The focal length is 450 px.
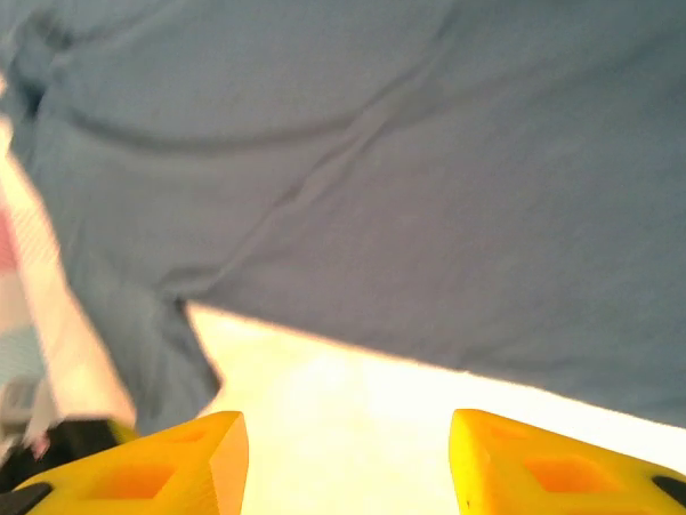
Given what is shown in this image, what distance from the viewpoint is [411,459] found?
0.252 meters

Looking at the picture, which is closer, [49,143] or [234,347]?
[234,347]

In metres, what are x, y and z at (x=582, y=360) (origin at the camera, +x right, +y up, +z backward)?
(0.099, -0.042, -0.183)

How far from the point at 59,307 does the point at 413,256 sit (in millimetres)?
516

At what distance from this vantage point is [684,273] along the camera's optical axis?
15.6 cm

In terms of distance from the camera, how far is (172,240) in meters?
0.352

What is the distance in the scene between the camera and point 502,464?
0.067 metres

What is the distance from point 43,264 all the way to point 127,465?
0.593 meters

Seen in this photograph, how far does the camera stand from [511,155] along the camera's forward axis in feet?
0.601

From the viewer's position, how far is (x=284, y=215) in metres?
0.265

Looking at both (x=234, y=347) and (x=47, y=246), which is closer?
(x=234, y=347)

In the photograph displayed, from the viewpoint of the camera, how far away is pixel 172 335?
0.388 meters

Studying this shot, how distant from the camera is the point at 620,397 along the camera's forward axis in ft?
0.582

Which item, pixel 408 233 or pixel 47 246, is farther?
pixel 47 246

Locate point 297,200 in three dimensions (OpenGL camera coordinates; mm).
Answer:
(-26, 33, -257)

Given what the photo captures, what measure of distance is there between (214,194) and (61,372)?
474 millimetres

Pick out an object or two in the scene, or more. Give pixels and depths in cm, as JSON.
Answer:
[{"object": "blue shirt", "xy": [379, 183], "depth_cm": 22.3}]

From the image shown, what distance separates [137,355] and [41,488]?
41.8 centimetres
